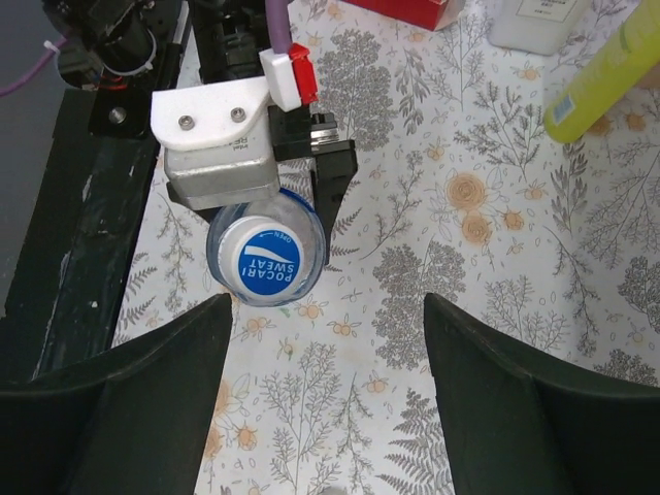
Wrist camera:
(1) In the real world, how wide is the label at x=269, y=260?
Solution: It measures about 24mm.
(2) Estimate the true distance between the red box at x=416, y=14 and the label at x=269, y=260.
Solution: I get 420mm.
